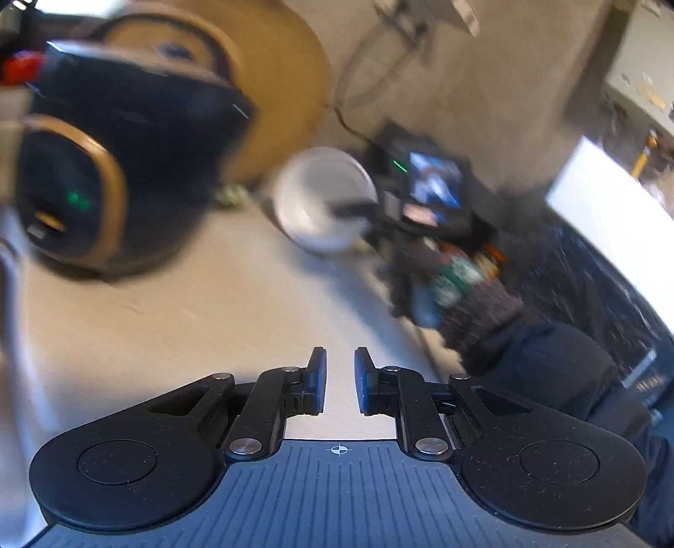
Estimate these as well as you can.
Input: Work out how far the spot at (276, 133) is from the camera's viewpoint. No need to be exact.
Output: 42cm, roughly.
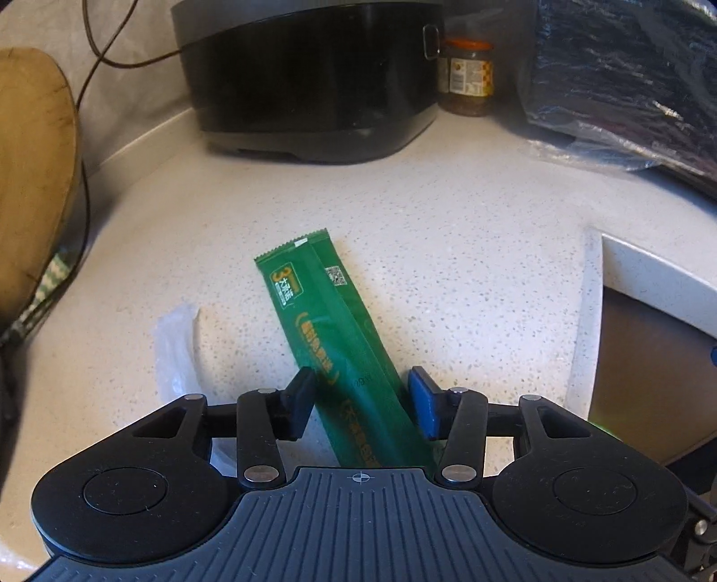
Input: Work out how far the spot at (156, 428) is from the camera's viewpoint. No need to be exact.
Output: 7cm, roughly.
